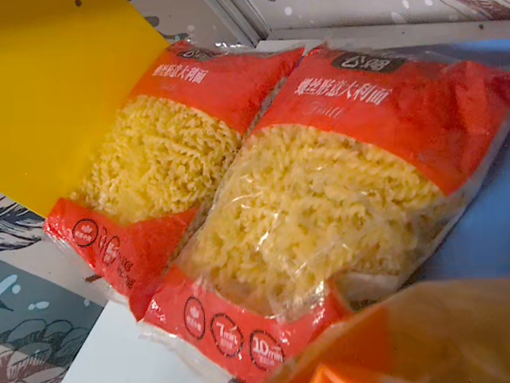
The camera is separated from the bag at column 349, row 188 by 25 centimeters.
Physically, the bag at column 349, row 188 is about 19 centimeters in length.
